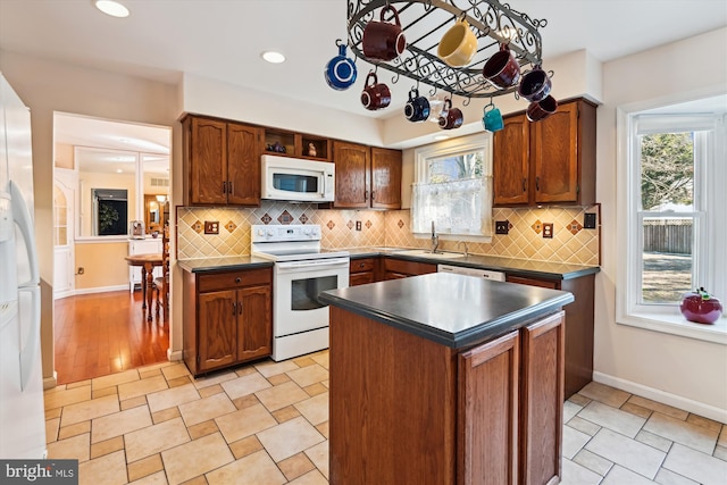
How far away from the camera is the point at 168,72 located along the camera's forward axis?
9.58ft

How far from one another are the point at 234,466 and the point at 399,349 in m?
1.26

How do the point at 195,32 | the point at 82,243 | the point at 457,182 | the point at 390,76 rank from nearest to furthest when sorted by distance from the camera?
1. the point at 195,32
2. the point at 390,76
3. the point at 457,182
4. the point at 82,243

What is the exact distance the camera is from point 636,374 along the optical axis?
266 centimetres

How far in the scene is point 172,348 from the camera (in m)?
3.25

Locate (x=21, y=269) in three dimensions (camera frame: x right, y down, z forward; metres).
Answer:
(-1.39, 0.11, 1.46)

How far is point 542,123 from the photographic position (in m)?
2.83

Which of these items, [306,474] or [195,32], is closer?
[306,474]

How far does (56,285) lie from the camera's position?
5.69 meters

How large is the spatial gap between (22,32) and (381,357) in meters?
3.01

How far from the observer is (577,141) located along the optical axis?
266 centimetres

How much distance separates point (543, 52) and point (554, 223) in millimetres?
1341

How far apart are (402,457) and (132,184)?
7.42m

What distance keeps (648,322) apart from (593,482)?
138 cm

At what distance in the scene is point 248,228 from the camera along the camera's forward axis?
3.63m

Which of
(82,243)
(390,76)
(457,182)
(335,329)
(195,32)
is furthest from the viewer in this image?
(82,243)

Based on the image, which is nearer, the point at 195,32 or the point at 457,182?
the point at 195,32

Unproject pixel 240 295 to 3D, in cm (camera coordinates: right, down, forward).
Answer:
(-103, 45, 300)

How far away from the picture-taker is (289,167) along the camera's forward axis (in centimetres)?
346

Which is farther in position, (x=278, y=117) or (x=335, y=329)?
(x=278, y=117)

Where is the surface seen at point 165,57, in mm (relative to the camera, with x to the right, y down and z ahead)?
(-1461, -1365, 2654)

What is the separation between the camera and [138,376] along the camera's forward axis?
9.58ft

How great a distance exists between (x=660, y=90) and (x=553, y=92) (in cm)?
67
